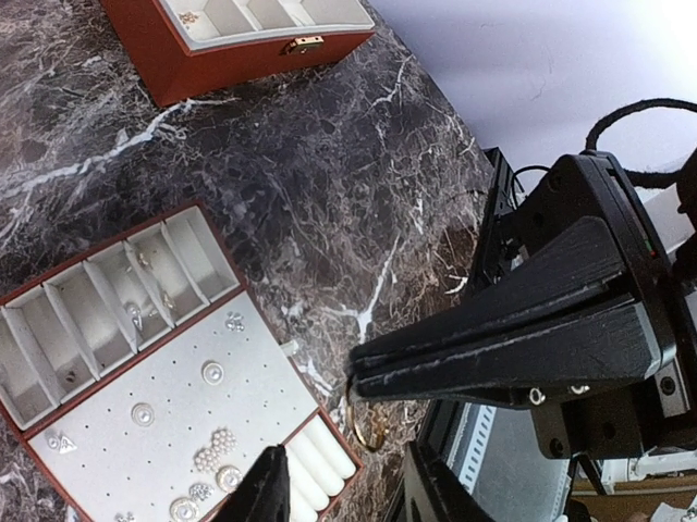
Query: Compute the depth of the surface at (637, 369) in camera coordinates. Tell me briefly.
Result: The camera sees the surface at (637, 369) at a depth of 6.8 centimetres.
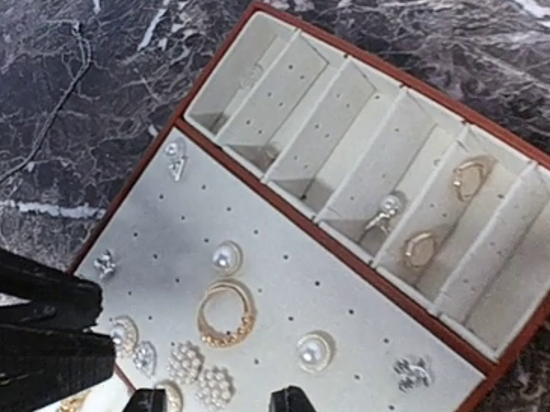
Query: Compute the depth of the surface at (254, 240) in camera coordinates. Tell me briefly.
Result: The camera sees the surface at (254, 240) at a depth of 17.7 centimetres.
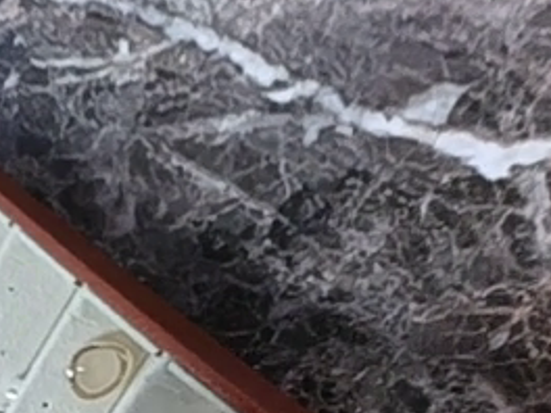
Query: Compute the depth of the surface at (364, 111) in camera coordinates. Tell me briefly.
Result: The camera sees the surface at (364, 111) at a depth of 14.9 centimetres.
